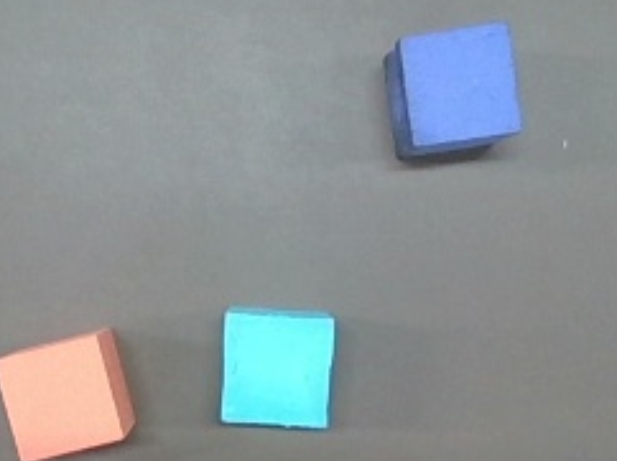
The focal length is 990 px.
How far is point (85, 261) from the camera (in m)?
0.596
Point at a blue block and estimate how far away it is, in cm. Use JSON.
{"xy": [276, 352], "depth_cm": 53.9}
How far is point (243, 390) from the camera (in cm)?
54.1
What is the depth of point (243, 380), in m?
0.541
